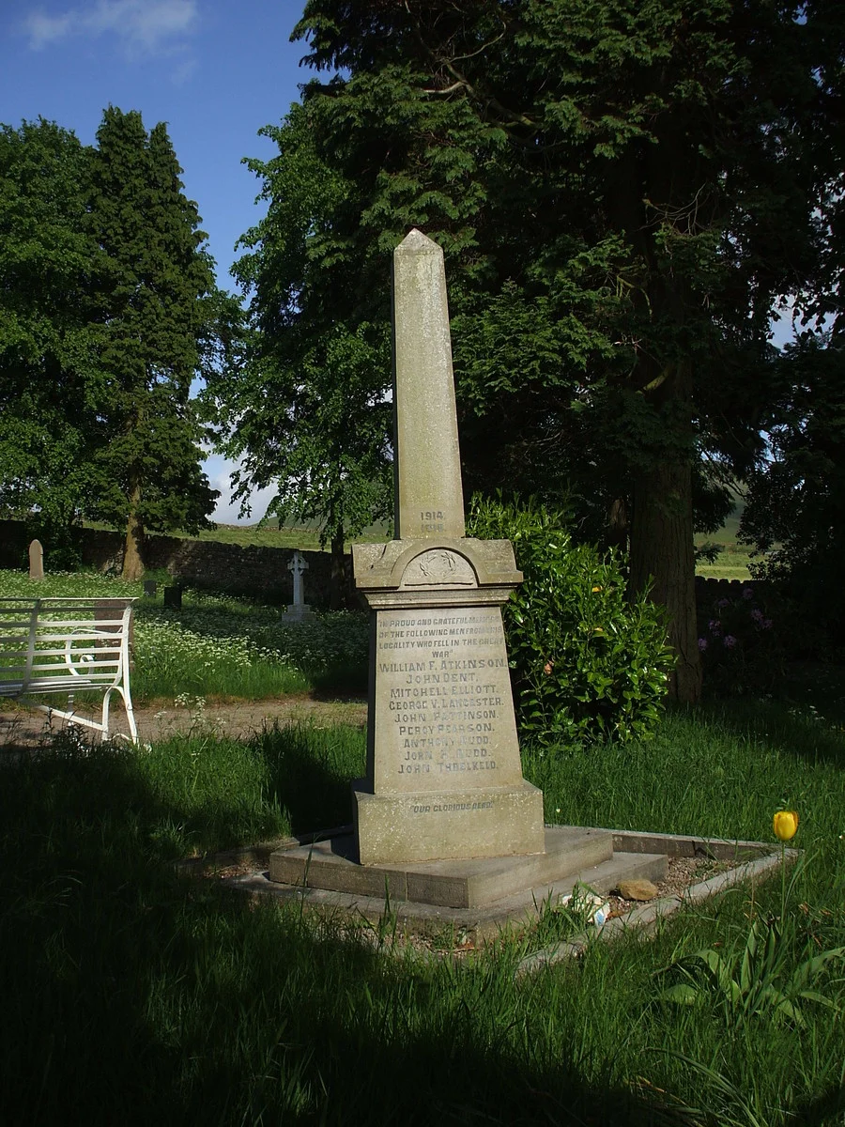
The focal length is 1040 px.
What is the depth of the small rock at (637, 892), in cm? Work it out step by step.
Edge pixels: (616, 890), (658, 890)
Physical span ≈ 18.3 cm
Span in the image = 658 − 616 = 42 px
Distance = focal length × physical span / span in the image = 1040 × 18.3 / 42 = 453.1 cm
